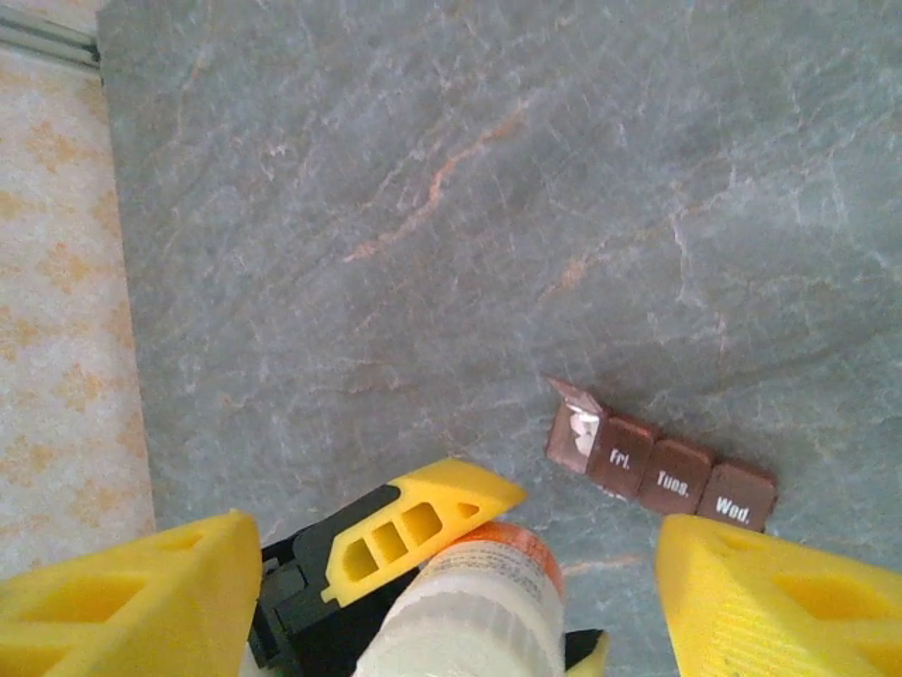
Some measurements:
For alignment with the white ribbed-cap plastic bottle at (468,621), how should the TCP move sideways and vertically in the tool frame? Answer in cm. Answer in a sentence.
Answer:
Move 0.2cm right and 2.4cm down.
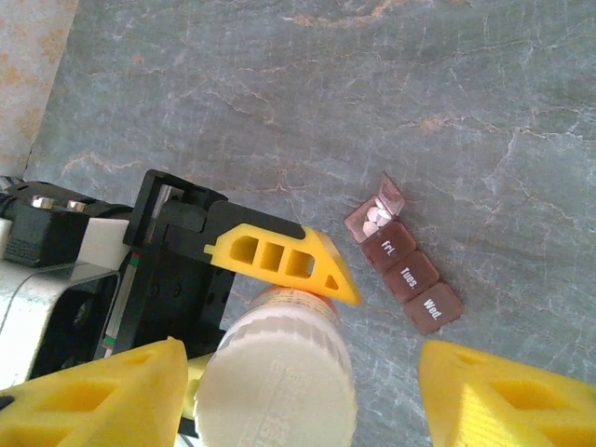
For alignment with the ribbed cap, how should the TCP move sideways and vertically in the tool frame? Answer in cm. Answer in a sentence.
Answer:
Move 0.7cm left and 0.3cm down.
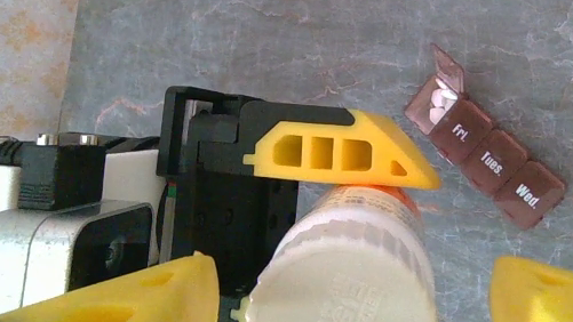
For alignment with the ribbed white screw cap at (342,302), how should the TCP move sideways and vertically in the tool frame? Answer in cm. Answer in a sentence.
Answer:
Move 0.2cm left and 0.1cm down.
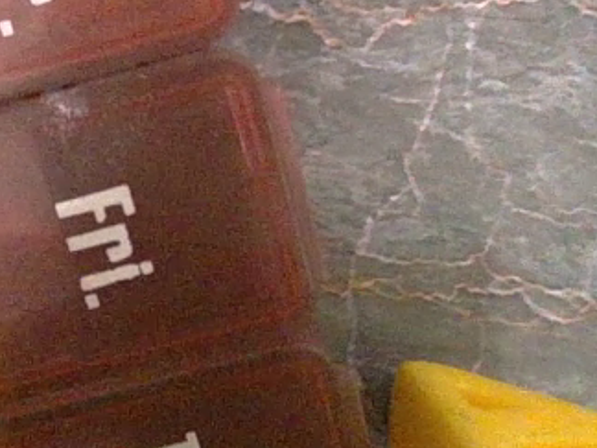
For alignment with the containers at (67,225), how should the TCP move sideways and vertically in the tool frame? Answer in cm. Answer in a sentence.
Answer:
Move 1.2cm left and 3.5cm up.
